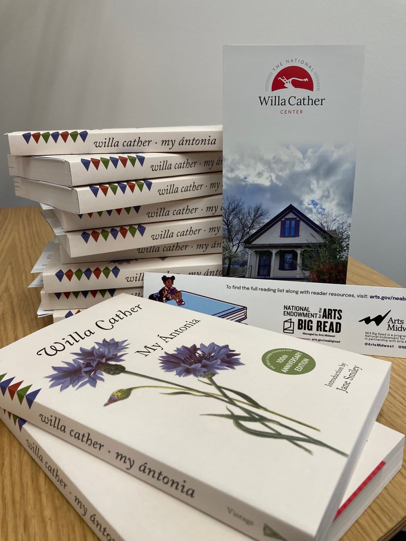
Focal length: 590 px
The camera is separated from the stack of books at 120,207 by 38.2 centimeters.
